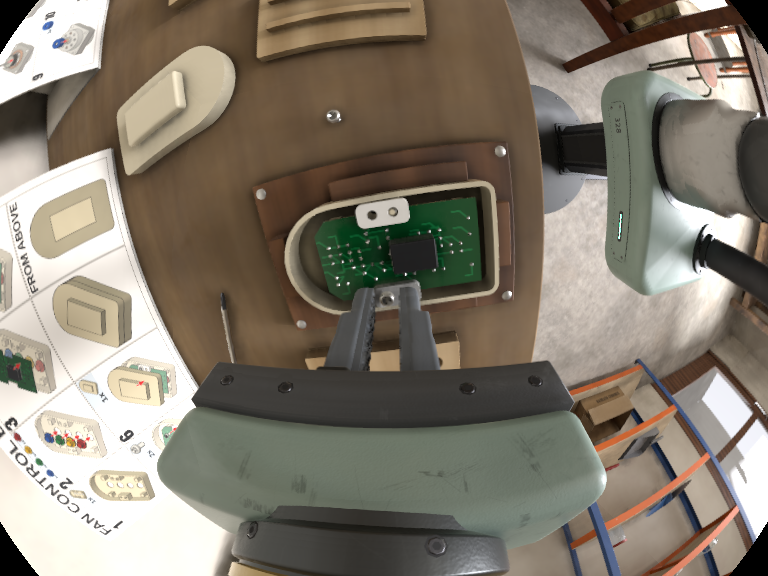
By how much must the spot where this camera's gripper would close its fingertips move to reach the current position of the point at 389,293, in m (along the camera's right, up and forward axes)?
(0.001, 0.005, 0.002)

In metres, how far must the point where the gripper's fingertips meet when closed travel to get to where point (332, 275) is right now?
0.04

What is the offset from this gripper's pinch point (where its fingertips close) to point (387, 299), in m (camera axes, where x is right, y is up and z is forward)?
(0.000, 0.001, 0.006)

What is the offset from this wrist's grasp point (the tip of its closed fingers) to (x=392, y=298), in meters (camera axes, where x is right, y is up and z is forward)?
(0.003, 0.002, 0.002)

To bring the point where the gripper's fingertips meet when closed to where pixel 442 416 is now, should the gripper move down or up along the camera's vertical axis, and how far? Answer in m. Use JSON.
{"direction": "down", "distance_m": 0.023}

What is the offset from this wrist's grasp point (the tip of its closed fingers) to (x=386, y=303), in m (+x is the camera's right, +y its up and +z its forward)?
(0.000, -0.001, 0.005)

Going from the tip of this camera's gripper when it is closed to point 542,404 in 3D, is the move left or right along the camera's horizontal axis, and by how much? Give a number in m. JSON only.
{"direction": "right", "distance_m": 0.040}

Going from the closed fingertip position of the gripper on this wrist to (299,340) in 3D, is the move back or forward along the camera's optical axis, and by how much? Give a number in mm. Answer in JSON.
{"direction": "forward", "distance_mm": 76}

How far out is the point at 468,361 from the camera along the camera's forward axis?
243 millimetres

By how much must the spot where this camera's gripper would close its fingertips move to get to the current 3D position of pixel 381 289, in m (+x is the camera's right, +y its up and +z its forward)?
(-0.003, 0.008, 0.005)

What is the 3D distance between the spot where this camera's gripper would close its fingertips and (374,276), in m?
0.02

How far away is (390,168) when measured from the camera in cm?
16.6

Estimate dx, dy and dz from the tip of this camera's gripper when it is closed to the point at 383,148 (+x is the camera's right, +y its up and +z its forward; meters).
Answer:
(-0.002, 0.104, 0.005)

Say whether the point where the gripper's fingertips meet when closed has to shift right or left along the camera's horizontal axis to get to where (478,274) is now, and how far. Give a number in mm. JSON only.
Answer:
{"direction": "right", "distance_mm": 59}

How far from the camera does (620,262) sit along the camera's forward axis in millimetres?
282

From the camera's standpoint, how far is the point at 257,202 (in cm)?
17.7

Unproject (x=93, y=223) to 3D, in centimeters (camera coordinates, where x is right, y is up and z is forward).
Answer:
(-29.5, 6.5, 15.4)
